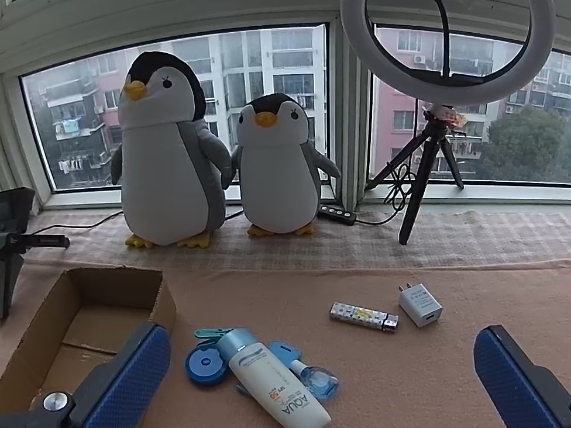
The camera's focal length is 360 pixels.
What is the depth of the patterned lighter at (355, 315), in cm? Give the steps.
Physical size ≈ 8.3 cm
Endpoints: (330, 310), (398, 325)
Apparent size = √((398 − 330)² + (325 − 310)²) = 70 px
Distance = focal length × physical size / apparent size = 360 × 8.3 / 70 = 42.7 cm
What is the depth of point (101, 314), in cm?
41.7
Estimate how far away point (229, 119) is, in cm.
59.4
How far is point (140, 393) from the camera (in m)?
0.084
